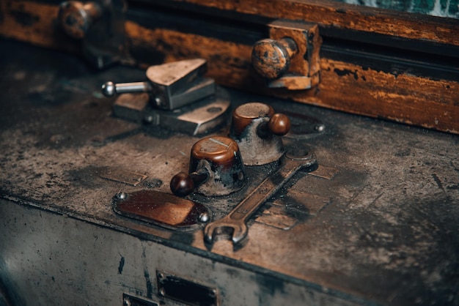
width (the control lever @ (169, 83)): 2 in
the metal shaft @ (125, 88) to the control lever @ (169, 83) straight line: 2 in
